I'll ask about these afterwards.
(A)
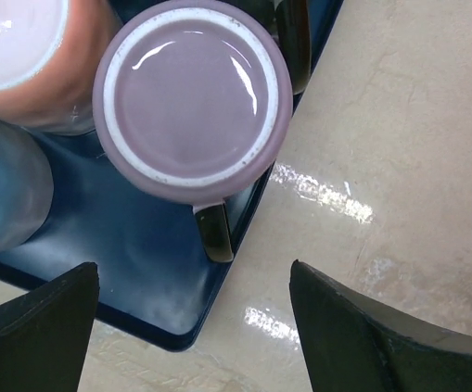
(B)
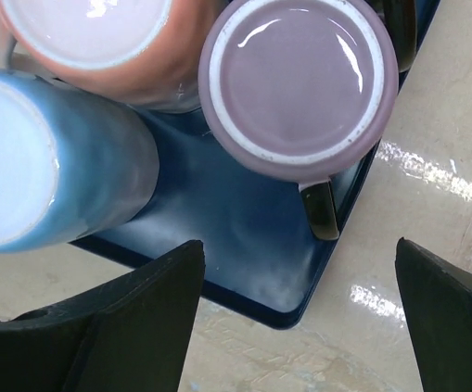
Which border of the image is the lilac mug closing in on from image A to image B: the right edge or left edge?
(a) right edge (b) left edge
a
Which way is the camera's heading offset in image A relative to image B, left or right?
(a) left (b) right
b
